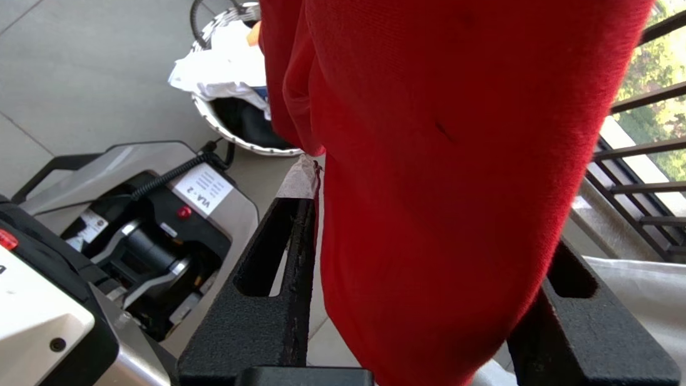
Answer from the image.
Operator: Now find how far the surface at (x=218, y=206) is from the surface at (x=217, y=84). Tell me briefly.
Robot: Estimated: 11.3 inches.
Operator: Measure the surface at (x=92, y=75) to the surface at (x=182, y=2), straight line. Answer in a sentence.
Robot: I get 13.2 inches.
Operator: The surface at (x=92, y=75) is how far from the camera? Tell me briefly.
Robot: Around 47.1 inches.
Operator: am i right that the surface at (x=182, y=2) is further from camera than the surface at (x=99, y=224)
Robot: yep
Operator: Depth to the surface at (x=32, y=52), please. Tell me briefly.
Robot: About 46.2 inches from the camera.
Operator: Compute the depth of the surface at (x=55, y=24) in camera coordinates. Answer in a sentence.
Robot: I'd say 46.5 inches.
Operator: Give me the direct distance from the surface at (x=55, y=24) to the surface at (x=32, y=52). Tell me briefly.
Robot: Straight line: 4.0 inches.
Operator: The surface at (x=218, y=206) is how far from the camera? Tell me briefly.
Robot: Somewhere near 39.3 inches.
